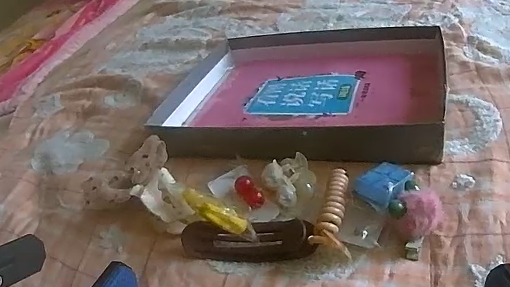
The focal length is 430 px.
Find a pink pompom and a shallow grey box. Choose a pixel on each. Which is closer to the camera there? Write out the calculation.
Pink pompom: at (425, 215), depth ≈ 30.1 cm
Shallow grey box: at (405, 143), depth ≈ 36.0 cm
Compare the depths: 30.1 < 36.0
Answer: pink pompom
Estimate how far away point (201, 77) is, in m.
0.537
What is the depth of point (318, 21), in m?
0.687
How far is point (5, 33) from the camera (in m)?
1.251
